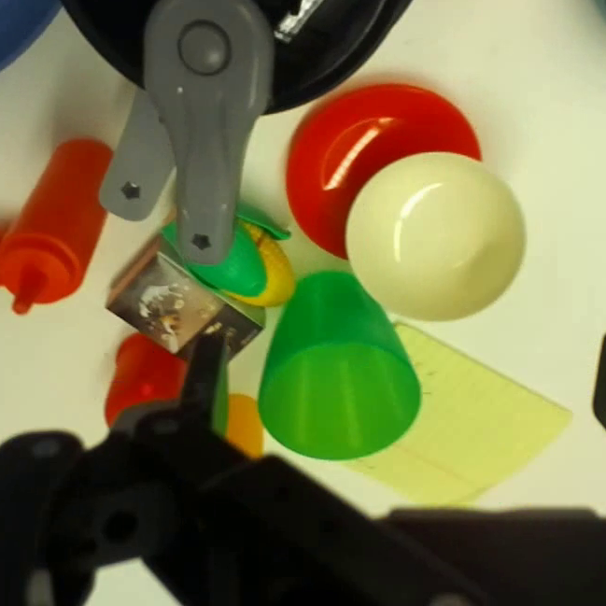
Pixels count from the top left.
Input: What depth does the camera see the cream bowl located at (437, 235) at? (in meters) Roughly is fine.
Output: Somewhere near 0.33 m.
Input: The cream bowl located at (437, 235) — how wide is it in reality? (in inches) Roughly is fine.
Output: 3 in
